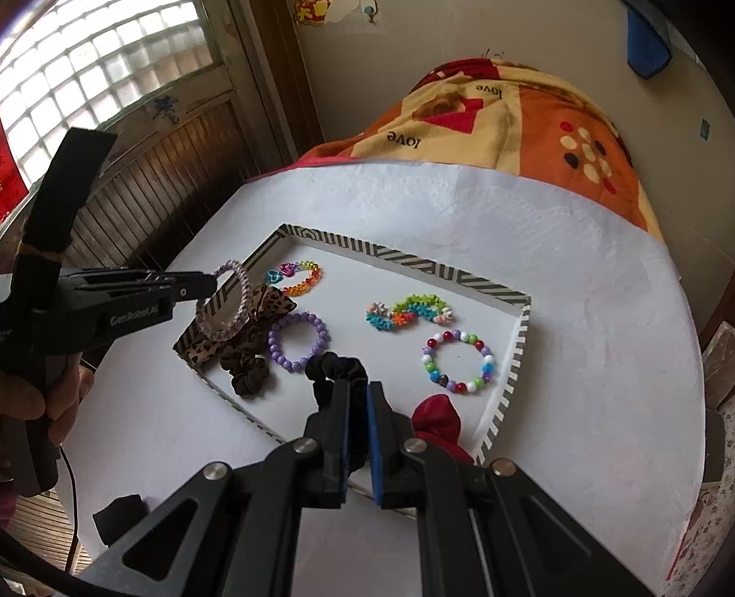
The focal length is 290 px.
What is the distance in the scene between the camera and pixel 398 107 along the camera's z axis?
492 mm

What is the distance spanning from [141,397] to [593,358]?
1.800 ft

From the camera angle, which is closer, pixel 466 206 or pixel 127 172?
pixel 466 206

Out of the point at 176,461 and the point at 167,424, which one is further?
the point at 167,424

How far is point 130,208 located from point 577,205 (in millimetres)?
739

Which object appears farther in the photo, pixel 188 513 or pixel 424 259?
pixel 424 259

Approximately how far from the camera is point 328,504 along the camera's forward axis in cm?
5.9

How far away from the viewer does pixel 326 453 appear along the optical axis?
0.07 metres

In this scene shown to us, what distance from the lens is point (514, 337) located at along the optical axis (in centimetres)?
26.7

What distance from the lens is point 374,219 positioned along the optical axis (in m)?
0.37

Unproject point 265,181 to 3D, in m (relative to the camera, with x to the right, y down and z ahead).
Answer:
(-0.185, -0.219, 0.479)

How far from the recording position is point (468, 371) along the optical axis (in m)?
0.26

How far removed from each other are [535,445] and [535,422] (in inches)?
0.83

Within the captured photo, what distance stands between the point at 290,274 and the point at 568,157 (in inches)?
17.65

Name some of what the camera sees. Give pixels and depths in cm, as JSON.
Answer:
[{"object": "brown scrunchie", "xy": [246, 375], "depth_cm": 26.5}, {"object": "round white table", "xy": [577, 323], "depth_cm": 26.2}, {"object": "tray", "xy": [404, 257], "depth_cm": 31.5}, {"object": "red bow", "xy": [437, 417], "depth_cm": 20.0}, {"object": "leopard bow", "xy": [267, 304], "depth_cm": 29.6}, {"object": "black scrunchie", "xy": [338, 368], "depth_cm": 13.2}]

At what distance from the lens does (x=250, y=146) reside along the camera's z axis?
0.61 metres

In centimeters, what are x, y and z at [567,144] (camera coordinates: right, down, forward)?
(32.2, -25.0, 32.9)

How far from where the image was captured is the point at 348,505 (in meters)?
0.19
